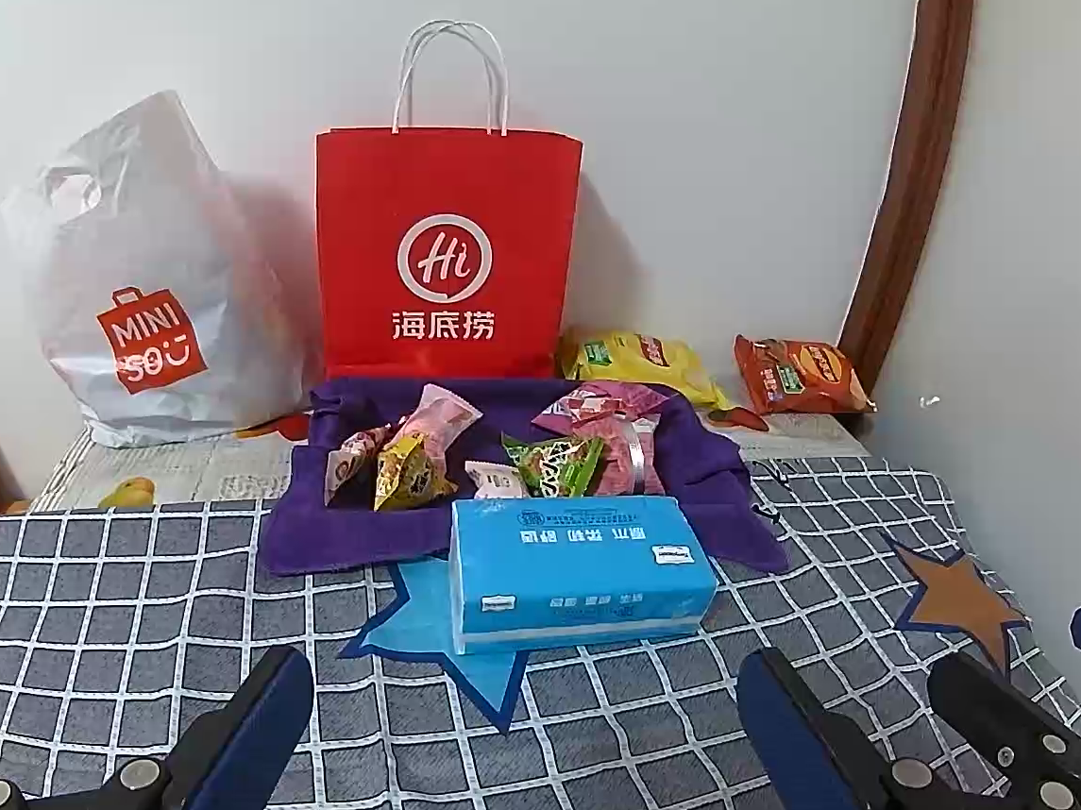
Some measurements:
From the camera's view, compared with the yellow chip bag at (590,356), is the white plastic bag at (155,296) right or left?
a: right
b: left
b
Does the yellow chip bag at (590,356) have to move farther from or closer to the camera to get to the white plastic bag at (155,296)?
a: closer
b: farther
a
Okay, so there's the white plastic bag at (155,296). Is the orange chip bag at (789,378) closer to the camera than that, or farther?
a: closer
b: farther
b
